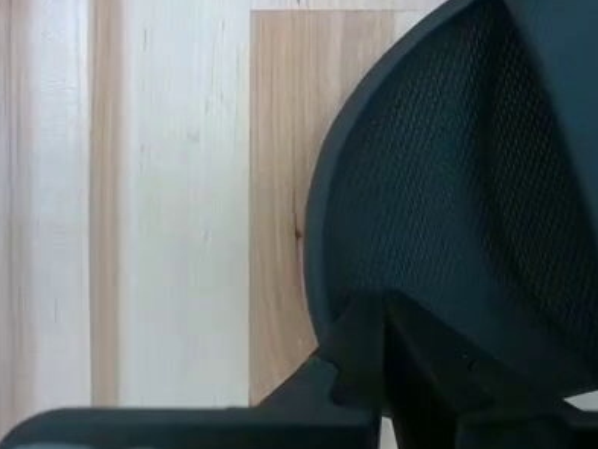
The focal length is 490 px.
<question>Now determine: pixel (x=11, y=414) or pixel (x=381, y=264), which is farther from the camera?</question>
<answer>pixel (x=11, y=414)</answer>
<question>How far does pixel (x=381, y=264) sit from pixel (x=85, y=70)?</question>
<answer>9.2 cm</answer>
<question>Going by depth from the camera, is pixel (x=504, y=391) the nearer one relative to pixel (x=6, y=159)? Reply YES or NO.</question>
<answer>YES</answer>
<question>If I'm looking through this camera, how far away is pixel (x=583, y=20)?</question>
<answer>8.3 cm</answer>
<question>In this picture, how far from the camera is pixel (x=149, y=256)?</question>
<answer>13.4 cm</answer>
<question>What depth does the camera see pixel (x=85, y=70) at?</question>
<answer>13.4 cm</answer>
